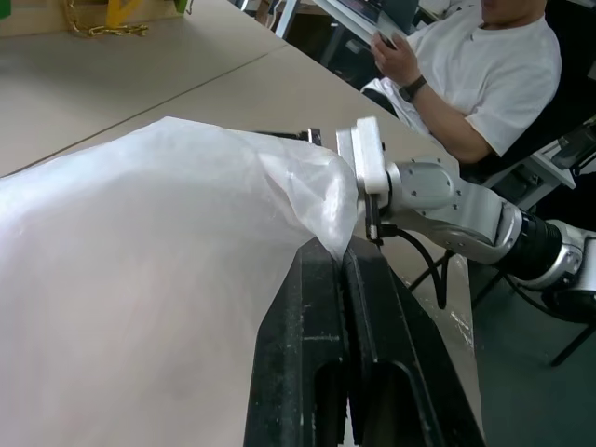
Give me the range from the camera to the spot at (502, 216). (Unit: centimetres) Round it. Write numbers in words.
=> Thirty centimetres.
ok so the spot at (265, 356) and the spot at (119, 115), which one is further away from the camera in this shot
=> The spot at (119, 115).
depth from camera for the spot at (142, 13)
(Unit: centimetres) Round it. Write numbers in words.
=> Forty-five centimetres.
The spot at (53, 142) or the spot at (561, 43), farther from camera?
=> The spot at (561, 43).
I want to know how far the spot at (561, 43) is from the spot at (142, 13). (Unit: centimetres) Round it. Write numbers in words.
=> Ninety-seven centimetres.
